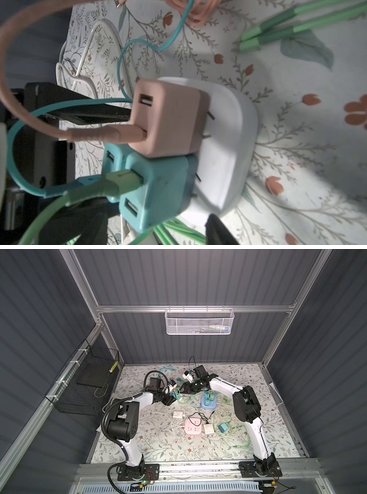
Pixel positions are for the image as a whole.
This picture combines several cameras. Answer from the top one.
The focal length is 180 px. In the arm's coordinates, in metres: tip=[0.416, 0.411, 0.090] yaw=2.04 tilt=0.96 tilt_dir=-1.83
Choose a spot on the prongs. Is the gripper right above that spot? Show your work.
Prongs: at (209, 115)
Spot straight below the gripper: (204, 203)
Offset right in the image ≈ 0.008 m
Offset up in the image ≈ 0.055 m
Image right, in the arm's axes = (cos(yaw), sin(yaw)) = (cos(2.04), sin(2.04)) = (-0.452, 0.892)
Image up, in the arm's axes = (-sin(yaw), cos(yaw)) = (-0.892, -0.452)
Move = offset right * image right + offset up * image up = 0.008 * (-0.452, 0.892) + 0.055 * (-0.892, -0.452) = (-0.053, -0.018) m
Goal = tip + move = (0.416, 0.411) + (-0.053, -0.018) = (0.363, 0.393) m
Length of the move = sqrt((-0.053)^2 + (-0.018)^2) = 0.056 m
Lined up (within 0.02 m)? 0.056 >= 0.02, so no
